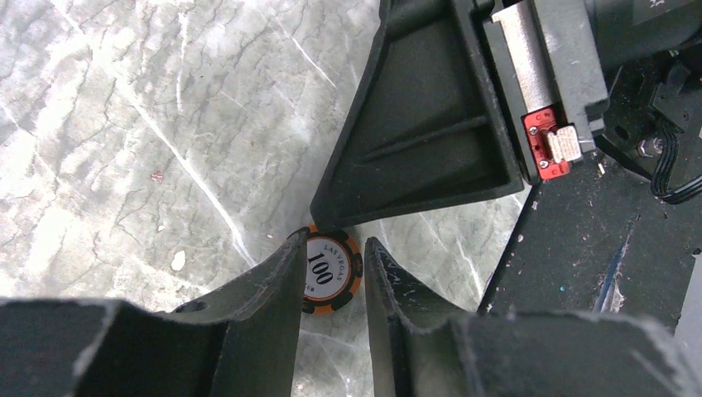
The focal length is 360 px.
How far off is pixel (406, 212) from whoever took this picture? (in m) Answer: 0.121 metres
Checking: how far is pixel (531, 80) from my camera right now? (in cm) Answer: 9.6 centimetres
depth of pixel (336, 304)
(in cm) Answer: 15.5 centimetres
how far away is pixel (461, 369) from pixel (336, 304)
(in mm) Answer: 125 millimetres
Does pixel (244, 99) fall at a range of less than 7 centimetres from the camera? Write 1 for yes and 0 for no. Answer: 0
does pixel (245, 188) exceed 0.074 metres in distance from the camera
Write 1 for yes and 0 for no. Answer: 1
